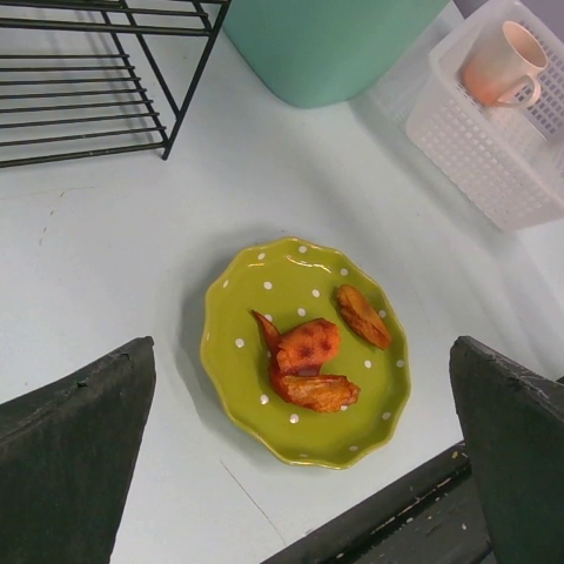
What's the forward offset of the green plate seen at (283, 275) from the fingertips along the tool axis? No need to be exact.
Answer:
8 in
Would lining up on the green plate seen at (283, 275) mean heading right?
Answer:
No
